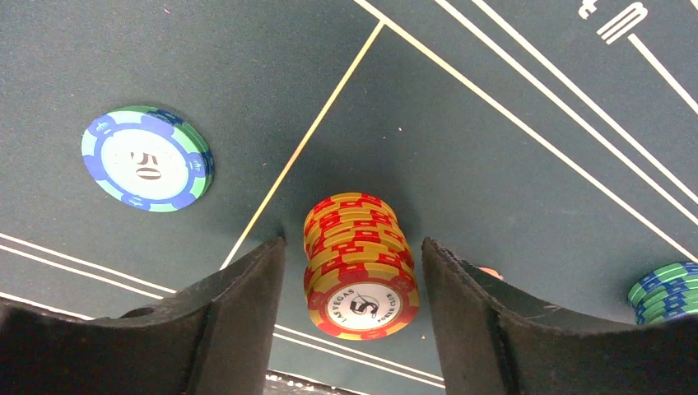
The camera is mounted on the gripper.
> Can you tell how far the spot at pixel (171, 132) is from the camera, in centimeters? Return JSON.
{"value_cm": 11.5}
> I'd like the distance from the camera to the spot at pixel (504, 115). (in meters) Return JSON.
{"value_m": 0.125}
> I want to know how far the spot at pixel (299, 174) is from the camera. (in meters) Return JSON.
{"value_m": 0.135}
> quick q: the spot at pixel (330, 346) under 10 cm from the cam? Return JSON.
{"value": false}
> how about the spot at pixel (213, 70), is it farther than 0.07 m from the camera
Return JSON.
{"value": true}
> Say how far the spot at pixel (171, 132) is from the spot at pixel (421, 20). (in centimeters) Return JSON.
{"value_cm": 8.6}
